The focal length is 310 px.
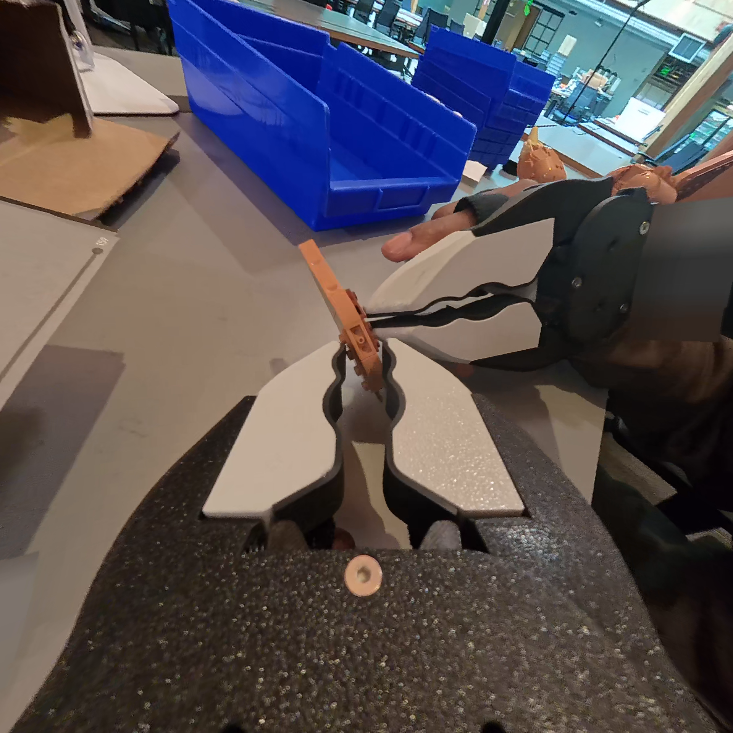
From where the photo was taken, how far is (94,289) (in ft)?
0.625

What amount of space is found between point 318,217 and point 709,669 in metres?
0.443

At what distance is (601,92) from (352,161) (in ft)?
20.922

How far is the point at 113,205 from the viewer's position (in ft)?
0.729

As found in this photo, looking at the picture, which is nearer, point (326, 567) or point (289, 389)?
point (326, 567)

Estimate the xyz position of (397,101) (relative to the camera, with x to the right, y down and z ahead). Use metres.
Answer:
(0.039, -0.334, 0.388)

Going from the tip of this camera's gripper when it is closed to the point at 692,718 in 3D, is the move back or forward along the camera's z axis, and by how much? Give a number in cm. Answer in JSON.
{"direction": "back", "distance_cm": 10.5}

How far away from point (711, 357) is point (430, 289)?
0.886 ft

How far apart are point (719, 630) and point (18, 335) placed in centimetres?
42.3

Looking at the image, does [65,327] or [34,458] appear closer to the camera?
[34,458]

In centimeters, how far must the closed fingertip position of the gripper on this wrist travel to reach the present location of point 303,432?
7.0

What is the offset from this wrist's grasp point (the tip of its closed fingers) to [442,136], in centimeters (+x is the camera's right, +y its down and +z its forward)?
(9.1, -26.4, 22.1)

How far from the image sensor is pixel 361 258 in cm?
30.2

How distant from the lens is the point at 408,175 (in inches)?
16.14

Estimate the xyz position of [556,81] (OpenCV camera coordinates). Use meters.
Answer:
(2.689, -4.022, 4.346)

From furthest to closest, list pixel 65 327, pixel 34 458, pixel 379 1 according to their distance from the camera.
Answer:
pixel 379 1, pixel 65 327, pixel 34 458

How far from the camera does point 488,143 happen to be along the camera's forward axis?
32.25 inches

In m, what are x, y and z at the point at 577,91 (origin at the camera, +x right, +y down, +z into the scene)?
(3.021, -3.938, 4.397)

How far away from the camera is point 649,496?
1.125 metres

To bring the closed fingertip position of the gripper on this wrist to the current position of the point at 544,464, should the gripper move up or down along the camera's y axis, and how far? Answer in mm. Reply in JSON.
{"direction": "down", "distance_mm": 33}

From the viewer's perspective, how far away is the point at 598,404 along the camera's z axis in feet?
0.910

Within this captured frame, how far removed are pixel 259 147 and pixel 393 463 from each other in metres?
0.354

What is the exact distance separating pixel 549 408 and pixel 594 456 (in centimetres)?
4.5

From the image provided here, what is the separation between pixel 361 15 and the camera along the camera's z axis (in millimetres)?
3938

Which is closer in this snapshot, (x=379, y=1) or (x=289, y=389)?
(x=289, y=389)

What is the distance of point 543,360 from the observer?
17.0cm

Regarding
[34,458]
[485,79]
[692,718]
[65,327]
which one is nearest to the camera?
[692,718]
